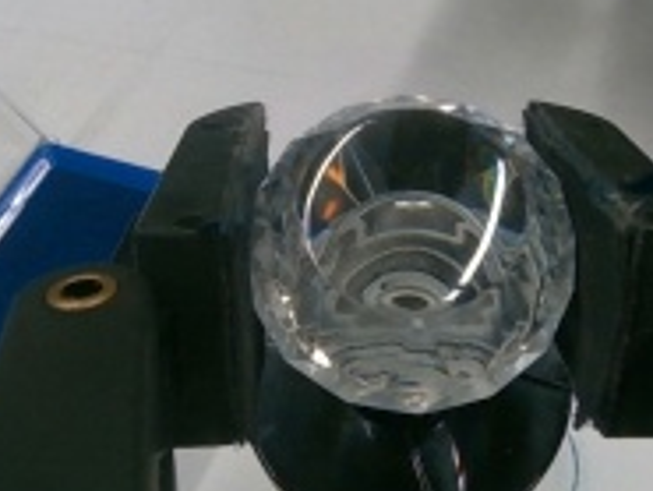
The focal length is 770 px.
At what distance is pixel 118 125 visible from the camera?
297 mm

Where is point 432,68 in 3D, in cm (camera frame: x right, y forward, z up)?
(4.1, 29.1, 6.8)

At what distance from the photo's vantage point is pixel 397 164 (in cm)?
9.8

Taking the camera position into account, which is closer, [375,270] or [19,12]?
[375,270]

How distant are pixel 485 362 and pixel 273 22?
0.257 metres

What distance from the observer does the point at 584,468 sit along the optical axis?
202 millimetres

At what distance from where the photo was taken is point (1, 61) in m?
0.328

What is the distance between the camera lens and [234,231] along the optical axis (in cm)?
8.4

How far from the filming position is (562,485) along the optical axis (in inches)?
7.88

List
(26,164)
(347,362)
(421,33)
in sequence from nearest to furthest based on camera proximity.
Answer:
(347,362) < (26,164) < (421,33)

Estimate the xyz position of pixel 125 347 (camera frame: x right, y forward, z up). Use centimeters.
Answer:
(-1.8, 7.0, -0.9)

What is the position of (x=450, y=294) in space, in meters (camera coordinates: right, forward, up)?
(0.015, 0.091, -0.006)

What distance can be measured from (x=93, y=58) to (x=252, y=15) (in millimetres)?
68

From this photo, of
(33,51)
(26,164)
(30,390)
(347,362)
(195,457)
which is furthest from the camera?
(33,51)

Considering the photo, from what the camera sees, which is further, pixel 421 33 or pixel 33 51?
pixel 33 51

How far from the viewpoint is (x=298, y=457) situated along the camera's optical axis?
0.354 ft

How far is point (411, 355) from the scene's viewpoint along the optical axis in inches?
3.44

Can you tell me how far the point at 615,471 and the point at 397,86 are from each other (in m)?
0.156

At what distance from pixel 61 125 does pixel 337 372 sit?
0.807 feet

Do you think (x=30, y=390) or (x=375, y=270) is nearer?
(x=30, y=390)

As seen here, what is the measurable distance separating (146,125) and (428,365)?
0.756ft

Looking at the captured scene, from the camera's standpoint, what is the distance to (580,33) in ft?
0.953
